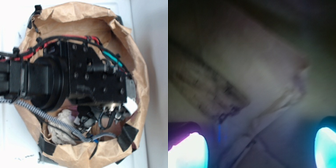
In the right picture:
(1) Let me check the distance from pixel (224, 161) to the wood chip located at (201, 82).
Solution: 49 mm
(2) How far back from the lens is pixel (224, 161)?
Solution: Maybe 88 mm.
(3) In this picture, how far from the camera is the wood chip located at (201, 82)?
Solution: It's roughly 89 mm from the lens.
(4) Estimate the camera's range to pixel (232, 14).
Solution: Somewhere near 88 mm.
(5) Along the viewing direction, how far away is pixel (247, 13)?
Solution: Estimated at 88 mm.
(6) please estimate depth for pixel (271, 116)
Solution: Depth: 87 mm.
